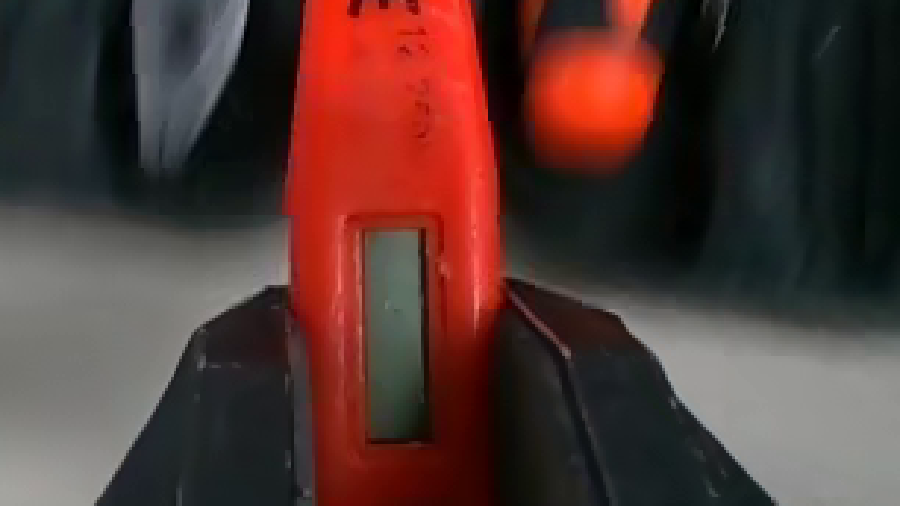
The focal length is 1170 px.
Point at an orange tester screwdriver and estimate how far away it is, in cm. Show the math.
Position in the image: (395, 151)
Opposite edges: (293, 229), (498, 222)
Size in pixels = √((498 - 293)² + (229 - 222)²) = 205 px
Actual size ≈ 1.6 cm
Depth = focal length · actual size / size in pixels = 1170 · 1.6 / 205 = 9.1 cm
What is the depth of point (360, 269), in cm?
9.1
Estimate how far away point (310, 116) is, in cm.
9.4
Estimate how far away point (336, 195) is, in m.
0.092
